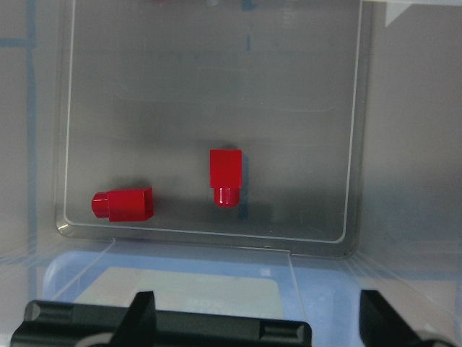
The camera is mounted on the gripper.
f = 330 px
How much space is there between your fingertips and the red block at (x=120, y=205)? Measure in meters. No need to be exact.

0.20 meters, roughly.

